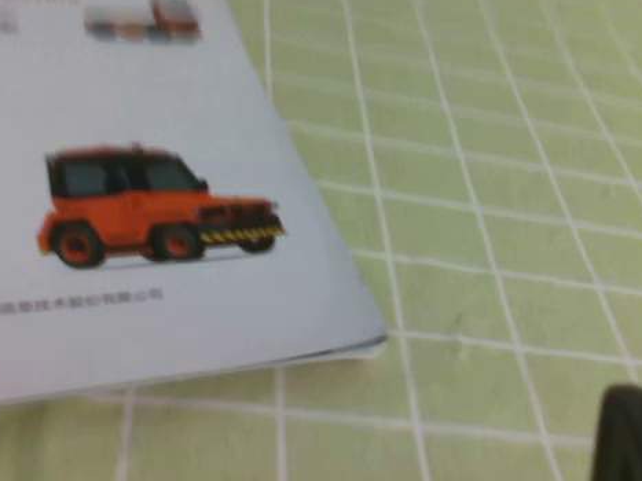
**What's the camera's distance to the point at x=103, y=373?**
9.5 inches.

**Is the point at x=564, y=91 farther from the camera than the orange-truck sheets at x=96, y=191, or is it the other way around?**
The point at x=564, y=91.

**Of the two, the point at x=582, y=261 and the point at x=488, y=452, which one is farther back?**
The point at x=582, y=261.

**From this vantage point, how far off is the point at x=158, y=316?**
10.3 inches.

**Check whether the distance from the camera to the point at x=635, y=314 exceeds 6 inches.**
Yes.

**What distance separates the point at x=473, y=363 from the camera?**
11.6 inches.

